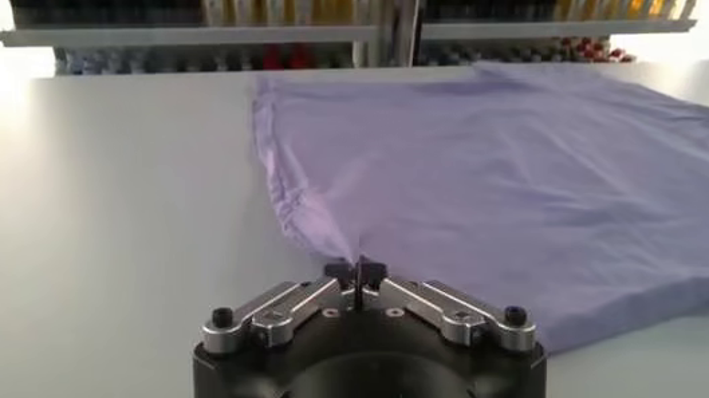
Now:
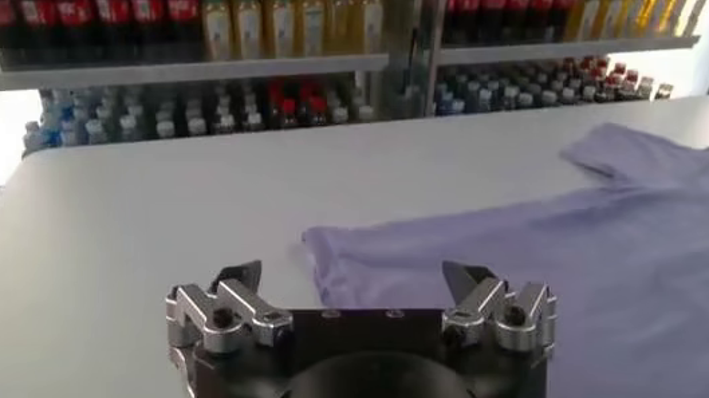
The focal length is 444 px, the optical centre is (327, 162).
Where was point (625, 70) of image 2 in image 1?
[621, 54]
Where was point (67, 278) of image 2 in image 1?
[28, 158]
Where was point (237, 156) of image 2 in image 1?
[195, 87]
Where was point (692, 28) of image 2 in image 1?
[689, 12]
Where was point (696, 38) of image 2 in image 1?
[692, 22]
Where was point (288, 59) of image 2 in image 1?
[280, 27]
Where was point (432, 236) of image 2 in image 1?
[342, 147]
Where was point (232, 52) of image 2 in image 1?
[227, 19]
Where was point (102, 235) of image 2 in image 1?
[64, 134]
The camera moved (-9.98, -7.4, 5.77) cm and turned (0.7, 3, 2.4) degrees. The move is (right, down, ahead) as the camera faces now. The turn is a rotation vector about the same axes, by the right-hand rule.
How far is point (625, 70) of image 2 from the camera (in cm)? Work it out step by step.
In image 1: (621, 54)
Lens distortion: small
Corrected for the turn = (621, 54) rotated by (-0.7, -3, -2.4) degrees = (583, 52)
Parallax in x = 583 − 625 = -42 px
Pixels from centre = 583 − 327 = 256 px
Depth = (focal length × move right − pixels from centre × move ahead) / parallax = (444 × (-9.98) − 256 × 5.77) / (-42) = (-4431.12 − 1477.12) / (-42) = -5908.24 / (-42) = 140.7 cm
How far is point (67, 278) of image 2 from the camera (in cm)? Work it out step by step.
In image 1: (28, 158)
Lens distortion: small
Corrected for the turn = (28, 158) rotated by (-0.7, -3, -2.4) degrees = (-7, 177)
Parallax in y = 177 − 278 = -101 px
Pixels from centre = 177 − 162 = 15 px
Depth = (focal length × move down − pixels from centre × move ahead) / parallax = (444 × (-7.4) − 15 × 5.77) / (-101) = (-3285.6 − 86.55) / (-101) = -3372.15 / (-101) = 33.4 cm
